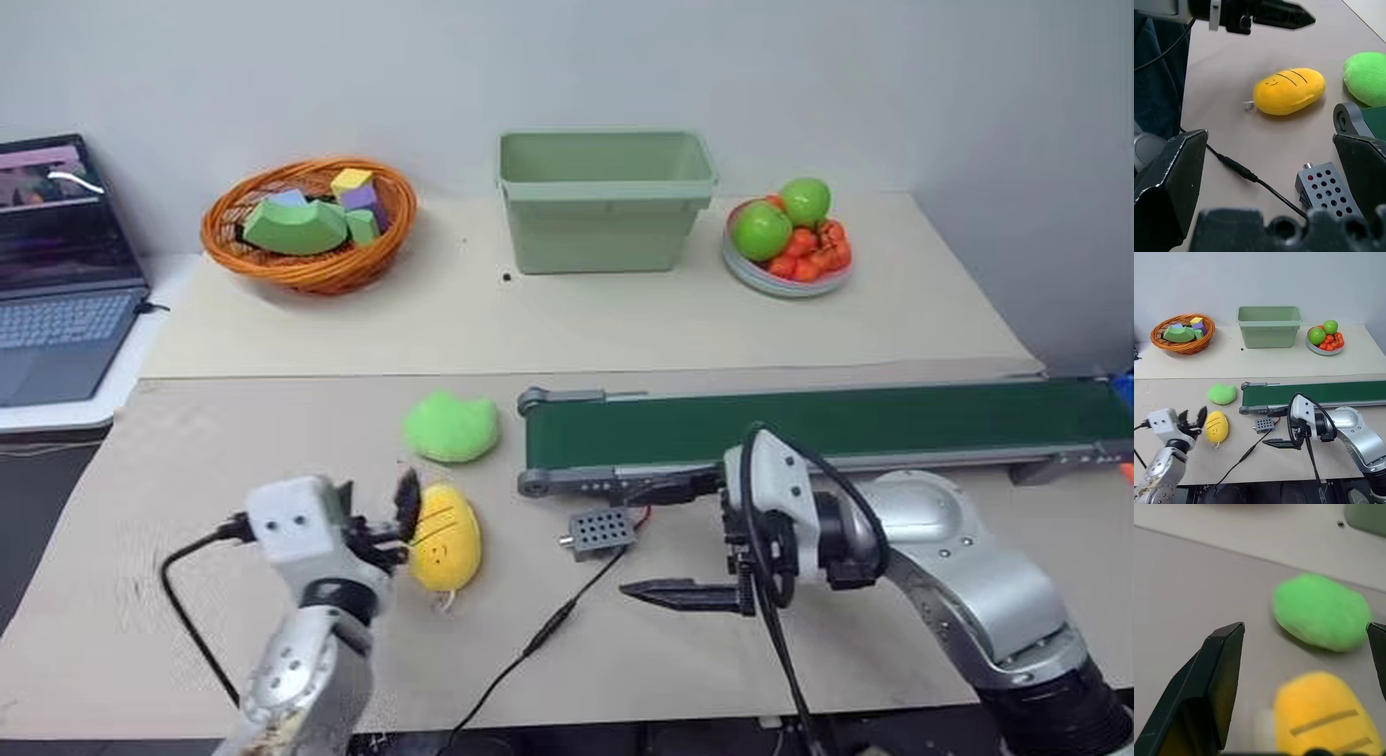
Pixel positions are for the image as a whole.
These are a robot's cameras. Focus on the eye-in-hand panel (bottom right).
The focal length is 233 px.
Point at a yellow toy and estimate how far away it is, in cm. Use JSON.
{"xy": [1323, 721], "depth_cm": 14.4}
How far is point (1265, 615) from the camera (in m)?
0.242
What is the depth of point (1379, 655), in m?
0.094
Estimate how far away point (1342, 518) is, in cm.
48.0
